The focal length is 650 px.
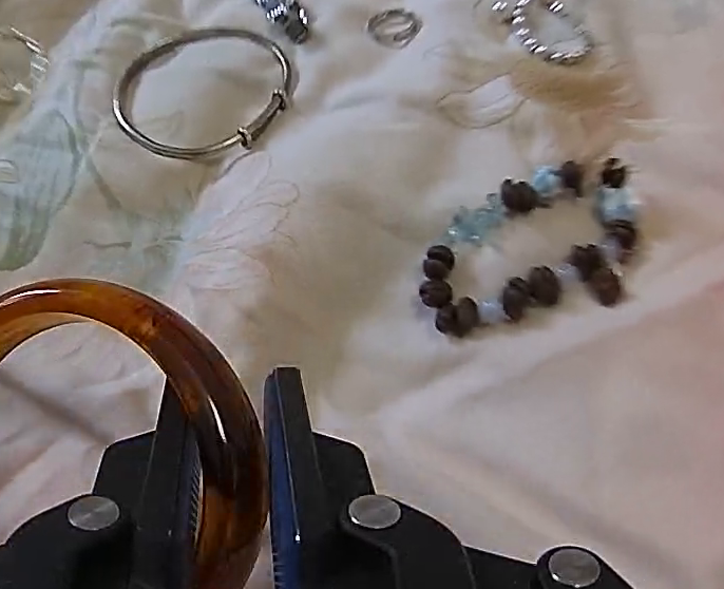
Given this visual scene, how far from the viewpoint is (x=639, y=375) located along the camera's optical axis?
0.176 m

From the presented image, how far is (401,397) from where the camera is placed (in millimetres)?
178

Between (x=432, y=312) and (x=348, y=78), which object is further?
(x=348, y=78)

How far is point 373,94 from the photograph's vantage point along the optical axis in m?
0.229

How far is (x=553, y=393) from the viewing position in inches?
6.88

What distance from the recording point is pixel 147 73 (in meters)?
0.239

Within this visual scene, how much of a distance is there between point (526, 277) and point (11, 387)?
0.157 meters

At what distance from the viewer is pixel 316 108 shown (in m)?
0.229

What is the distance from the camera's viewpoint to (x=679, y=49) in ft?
0.772

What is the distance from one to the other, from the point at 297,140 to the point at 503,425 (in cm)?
11.8

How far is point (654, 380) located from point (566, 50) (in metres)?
0.131

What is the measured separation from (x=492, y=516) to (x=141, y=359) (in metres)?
0.104

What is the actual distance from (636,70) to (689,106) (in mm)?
26

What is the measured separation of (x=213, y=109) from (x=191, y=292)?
0.080 metres

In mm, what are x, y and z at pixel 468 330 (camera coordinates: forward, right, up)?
(187, 31, -11)

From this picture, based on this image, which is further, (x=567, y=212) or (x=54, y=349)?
(x=567, y=212)

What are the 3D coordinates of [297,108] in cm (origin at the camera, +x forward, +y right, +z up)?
(23.0, -2.3, 6.8)

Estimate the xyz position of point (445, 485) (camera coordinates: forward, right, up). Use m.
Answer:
(0.163, 0.023, -0.049)

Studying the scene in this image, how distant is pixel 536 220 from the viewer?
20.2 cm

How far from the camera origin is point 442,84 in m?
0.229

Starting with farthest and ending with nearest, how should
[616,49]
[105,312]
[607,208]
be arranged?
[616,49] → [607,208] → [105,312]

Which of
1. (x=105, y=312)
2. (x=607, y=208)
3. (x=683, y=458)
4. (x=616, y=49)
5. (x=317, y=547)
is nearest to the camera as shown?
(x=317, y=547)
